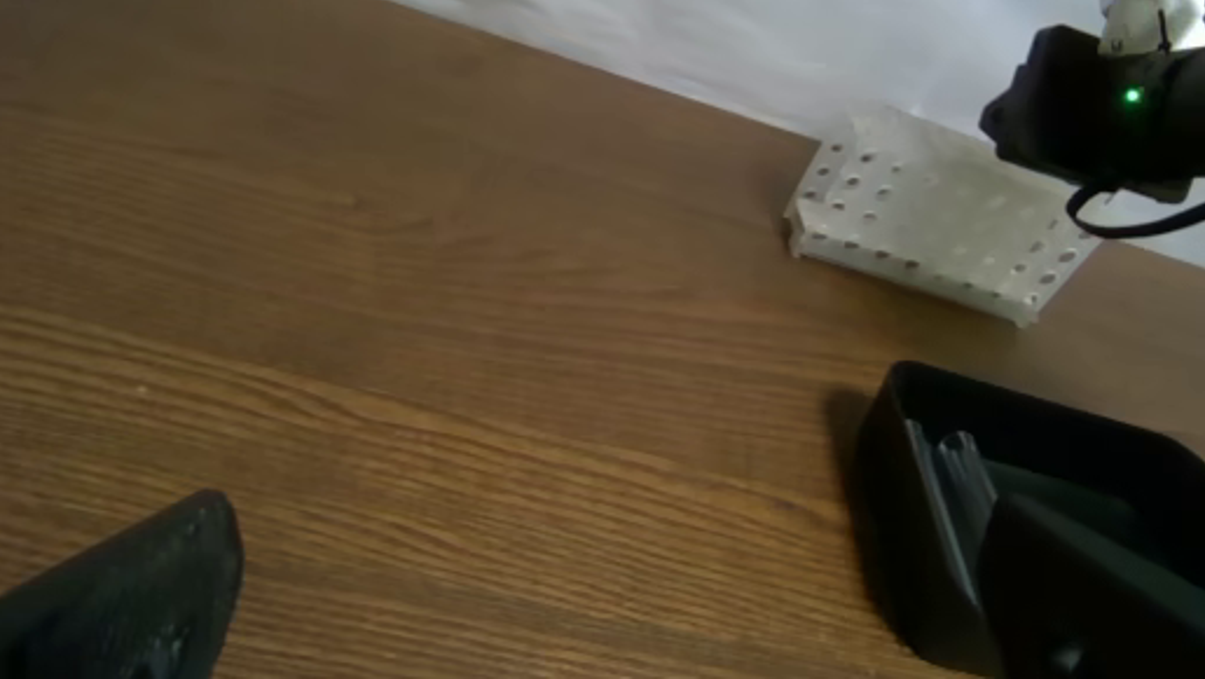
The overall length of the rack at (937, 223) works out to 7.3 in.
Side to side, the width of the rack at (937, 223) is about 4.1 in.
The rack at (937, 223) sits 18.5 in from the camera.
